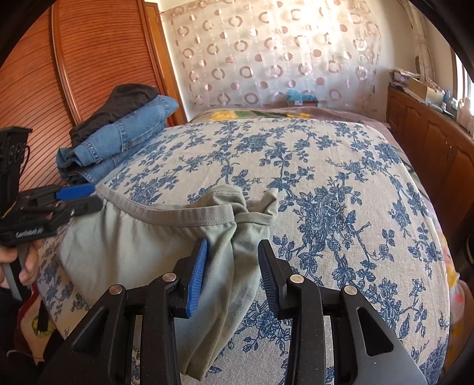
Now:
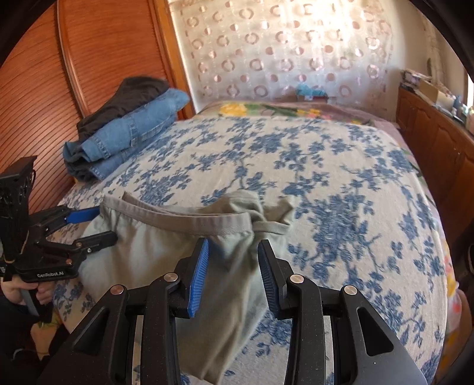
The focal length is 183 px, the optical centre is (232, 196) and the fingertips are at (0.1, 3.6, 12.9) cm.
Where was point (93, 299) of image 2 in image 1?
[83, 298]
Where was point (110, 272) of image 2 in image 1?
[98, 267]
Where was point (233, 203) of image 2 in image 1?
[216, 196]
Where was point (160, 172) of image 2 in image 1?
[149, 175]
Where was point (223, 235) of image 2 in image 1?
[206, 226]
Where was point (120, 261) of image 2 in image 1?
[109, 258]
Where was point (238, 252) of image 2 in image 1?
[221, 243]
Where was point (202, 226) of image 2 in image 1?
[186, 218]
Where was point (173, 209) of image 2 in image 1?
[161, 206]
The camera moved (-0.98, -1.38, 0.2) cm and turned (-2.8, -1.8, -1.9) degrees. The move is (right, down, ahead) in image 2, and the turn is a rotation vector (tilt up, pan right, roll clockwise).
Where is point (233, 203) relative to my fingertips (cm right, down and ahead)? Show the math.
Same point in image 1: (216, 196)
Lens distortion: small
With the camera's turn undone = (216, 196) rotated by (2.8, 1.8, 1.9) degrees = (222, 187)
Parallax in y = 187 - 203 = -16 px
Pixels from centre = 187 - 196 = -9 px
Depth = (focal length × move down - pixels from centre × move ahead) / parallax = (183 × (-1.38) - (-9) × 0.2) / (-16) = (-252.54 - (-1.8)) / (-16) = -250.74 / (-16) = 15.7 cm
Right of the camera = (x - centre x) × depth / focal length = (233 - 232) × 15.7 / 183 = 0.1 cm
Down from the camera = (y - centre y) × depth / focal length = (203 - 196) × 15.7 / 183 = 0.6 cm
From the fingertips = (right, down, depth) - fingertips = (0.1, 0.6, 15.7) - (0.1, 3.6, 12.9) = (0.0, -3.0, 2.8) cm
Would closing now pinch that exact spot? no
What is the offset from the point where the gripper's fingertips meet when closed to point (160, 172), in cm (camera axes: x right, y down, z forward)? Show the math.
Same point in image 1: (149, 175)
Lens distortion: small
With the camera's turn undone = (149, 175) rotated by (2.8, 1.8, 1.9) degrees = (156, 164)
Parallax in y = 164 - 172 = -8 px, too small to triangulate
Depth ≈ 27.2 cm
Right of the camera ≈ -11.3 cm
Down from the camera ≈ -3.7 cm
From the fingertips = (right, down, depth) - fingertips = (-11.3, -3.7, 27.2) - (0.1, 3.6, 12.9) = (-11.4, -7.3, 14.3) cm
Would closing now pinch that exact spot? no
